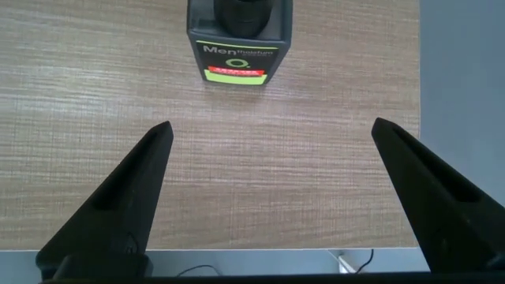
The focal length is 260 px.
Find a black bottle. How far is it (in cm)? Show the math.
Pixel: (240, 39)
Edge pixels: (190, 42), (290, 42)
Size in the image = 290 - 190 = 100 px
Physical size ≈ 6.0 cm
Depth = focal length · physical size / size in the image = 260 · 6.0 / 100 = 15.6 cm
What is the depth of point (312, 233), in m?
0.24
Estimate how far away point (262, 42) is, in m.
0.15
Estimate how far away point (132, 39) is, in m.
0.23
